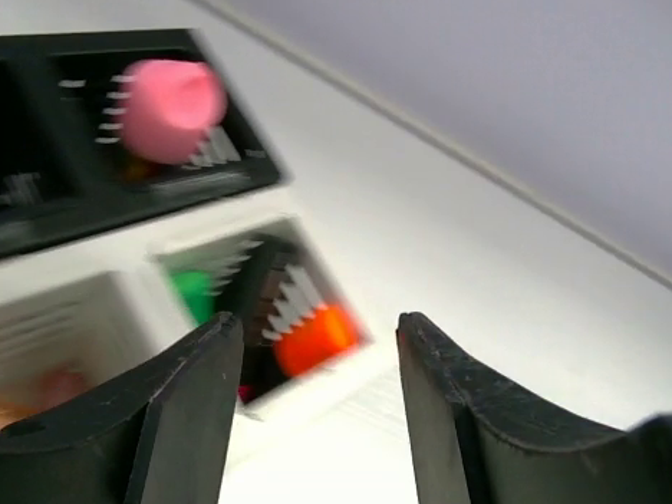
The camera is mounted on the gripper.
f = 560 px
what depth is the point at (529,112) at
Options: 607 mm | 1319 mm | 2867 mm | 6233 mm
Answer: 607 mm
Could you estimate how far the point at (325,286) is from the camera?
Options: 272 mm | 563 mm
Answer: 272 mm
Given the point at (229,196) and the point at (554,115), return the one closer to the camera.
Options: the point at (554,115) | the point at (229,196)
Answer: the point at (229,196)
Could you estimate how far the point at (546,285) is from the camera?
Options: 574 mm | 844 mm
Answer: 574 mm
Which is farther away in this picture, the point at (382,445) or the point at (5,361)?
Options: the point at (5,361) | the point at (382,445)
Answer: the point at (382,445)
